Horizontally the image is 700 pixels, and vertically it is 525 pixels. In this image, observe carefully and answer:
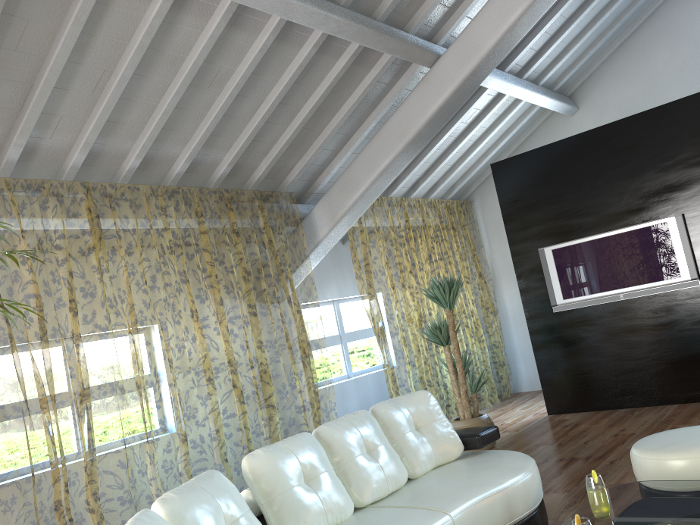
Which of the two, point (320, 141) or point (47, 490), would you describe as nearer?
point (320, 141)

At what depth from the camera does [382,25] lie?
16.2ft

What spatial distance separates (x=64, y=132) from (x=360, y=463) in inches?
111

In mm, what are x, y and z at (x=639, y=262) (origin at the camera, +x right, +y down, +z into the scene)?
(2606, 0, 6015)

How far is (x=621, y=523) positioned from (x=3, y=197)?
8.89 m

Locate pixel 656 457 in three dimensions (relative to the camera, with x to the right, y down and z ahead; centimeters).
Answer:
(148, 94, 323)

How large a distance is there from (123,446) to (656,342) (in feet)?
21.4

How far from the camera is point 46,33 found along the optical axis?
3.67 metres

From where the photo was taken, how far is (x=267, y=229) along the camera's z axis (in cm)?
1591

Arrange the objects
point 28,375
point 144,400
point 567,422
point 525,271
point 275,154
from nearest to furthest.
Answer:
point 275,154, point 567,422, point 525,271, point 144,400, point 28,375

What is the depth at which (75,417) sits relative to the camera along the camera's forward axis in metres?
8.88

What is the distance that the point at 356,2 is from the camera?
15.7 feet

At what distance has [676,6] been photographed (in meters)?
7.28

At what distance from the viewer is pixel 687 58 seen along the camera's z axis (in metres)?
7.24

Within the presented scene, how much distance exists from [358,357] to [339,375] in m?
0.44

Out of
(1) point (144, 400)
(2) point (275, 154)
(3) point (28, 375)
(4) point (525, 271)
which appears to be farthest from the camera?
(3) point (28, 375)

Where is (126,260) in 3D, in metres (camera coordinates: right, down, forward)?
(-3.08, -0.03, 9.32)

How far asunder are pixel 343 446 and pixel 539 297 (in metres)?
3.97

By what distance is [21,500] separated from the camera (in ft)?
24.2

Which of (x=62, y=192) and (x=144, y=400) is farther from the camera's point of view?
(x=62, y=192)

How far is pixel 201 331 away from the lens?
14.0 meters

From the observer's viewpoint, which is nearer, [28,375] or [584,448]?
[584,448]

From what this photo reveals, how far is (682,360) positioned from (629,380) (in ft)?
1.65
